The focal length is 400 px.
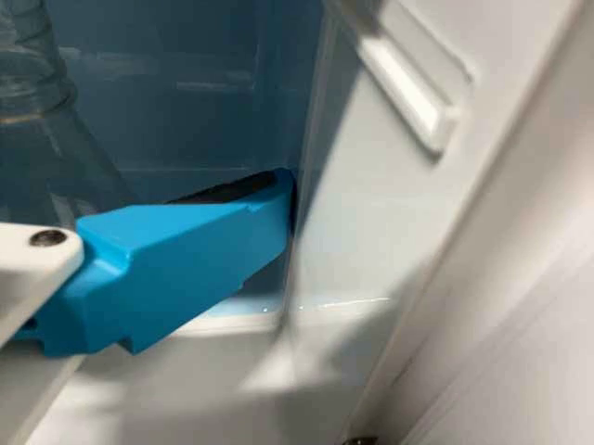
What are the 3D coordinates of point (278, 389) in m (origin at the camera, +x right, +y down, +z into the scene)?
(-0.007, 0.077, 0.188)

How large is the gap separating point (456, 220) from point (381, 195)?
0.027 metres

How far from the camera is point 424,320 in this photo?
0.267 feet

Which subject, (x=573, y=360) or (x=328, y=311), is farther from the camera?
(x=328, y=311)

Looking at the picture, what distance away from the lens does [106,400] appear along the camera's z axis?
0.180 metres

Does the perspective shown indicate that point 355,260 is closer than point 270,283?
Yes

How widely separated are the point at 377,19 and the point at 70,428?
190 mm

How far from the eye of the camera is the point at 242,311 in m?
0.216

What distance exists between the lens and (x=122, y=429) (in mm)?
172

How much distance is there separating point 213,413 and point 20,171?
12.6 centimetres

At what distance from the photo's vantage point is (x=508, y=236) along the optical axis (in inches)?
2.51

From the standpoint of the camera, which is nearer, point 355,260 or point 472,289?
point 472,289

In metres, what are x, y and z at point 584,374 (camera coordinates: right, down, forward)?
(0.043, 0.023, 0.061)

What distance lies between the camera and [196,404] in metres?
0.182

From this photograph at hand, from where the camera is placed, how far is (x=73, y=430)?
170mm

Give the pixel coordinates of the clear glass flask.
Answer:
(37, 139)

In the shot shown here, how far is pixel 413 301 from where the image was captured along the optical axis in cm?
7.6
